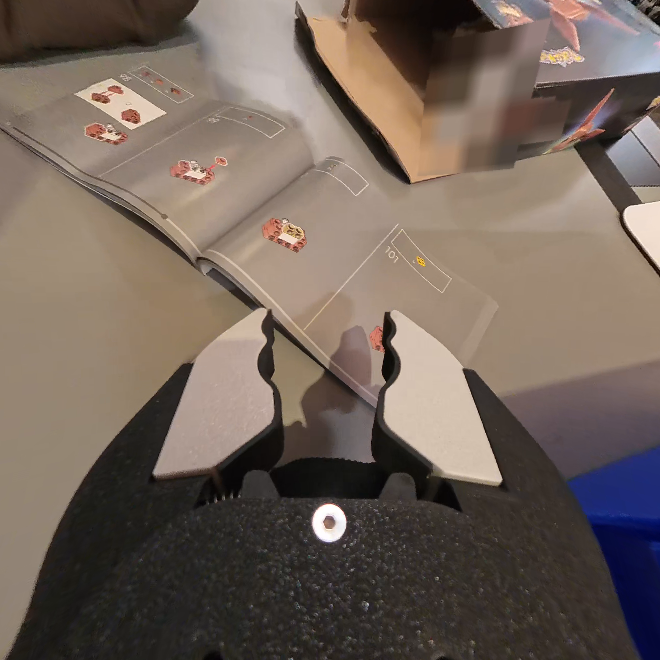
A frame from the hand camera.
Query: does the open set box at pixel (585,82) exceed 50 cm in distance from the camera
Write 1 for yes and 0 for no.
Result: 0
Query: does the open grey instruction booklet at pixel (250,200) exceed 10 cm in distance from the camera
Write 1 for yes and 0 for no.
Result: 1
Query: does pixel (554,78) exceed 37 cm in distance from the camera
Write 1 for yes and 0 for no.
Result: 0
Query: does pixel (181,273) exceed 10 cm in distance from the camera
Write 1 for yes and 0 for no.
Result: 1
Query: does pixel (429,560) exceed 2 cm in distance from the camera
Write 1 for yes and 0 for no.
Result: 1
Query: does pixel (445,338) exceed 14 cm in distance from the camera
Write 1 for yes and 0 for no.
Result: 1
